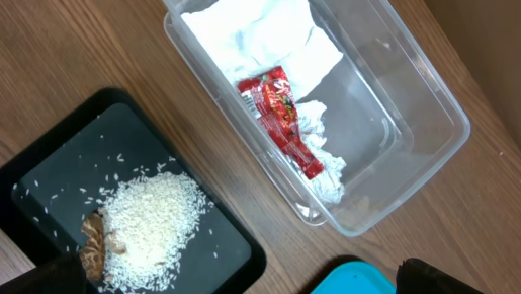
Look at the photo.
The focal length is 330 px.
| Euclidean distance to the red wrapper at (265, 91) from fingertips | 12 in |
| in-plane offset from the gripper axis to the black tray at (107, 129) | 6 in left / 3 in down |
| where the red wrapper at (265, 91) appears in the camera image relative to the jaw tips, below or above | above |
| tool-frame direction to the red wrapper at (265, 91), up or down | down |
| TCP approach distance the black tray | 11 in |
